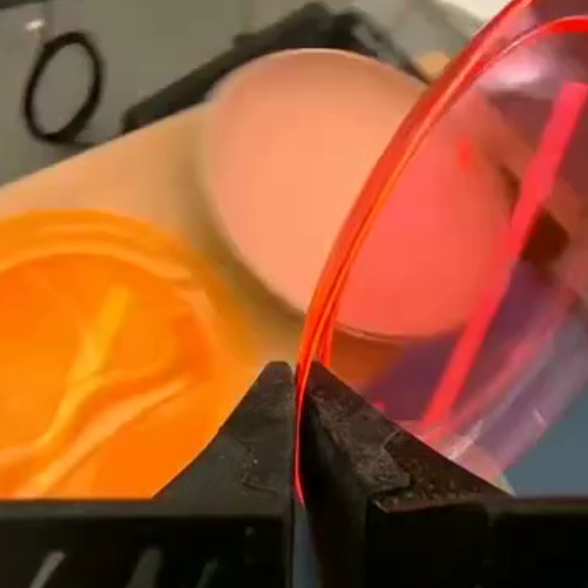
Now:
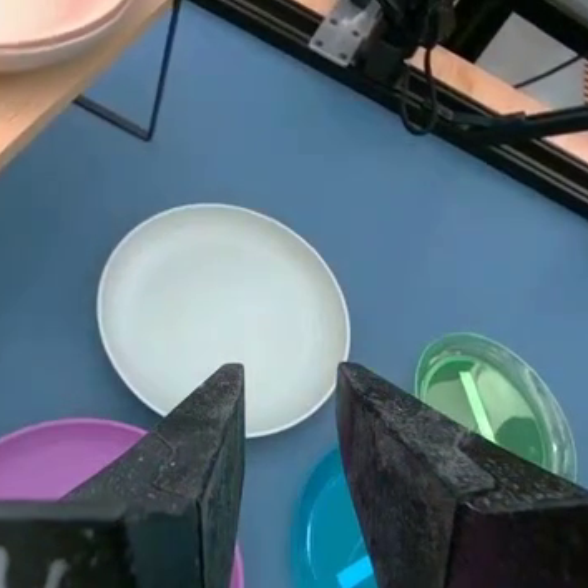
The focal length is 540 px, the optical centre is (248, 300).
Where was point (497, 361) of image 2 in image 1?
out of view
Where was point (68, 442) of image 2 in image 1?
out of view
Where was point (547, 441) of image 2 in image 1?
out of view
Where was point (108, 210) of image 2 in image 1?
hidden
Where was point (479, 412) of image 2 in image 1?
out of view
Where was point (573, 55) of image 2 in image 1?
out of view
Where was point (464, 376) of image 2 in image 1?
out of view
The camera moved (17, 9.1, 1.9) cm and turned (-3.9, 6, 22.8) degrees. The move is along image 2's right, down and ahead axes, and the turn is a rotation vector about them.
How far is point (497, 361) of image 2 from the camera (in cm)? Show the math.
Match in image 1: out of view, so can't triangulate
Depth by eye ~ 47.3 cm
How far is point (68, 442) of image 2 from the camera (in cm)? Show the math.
Match in image 1: out of view, so can't triangulate
Depth by eye ~ 33.2 cm
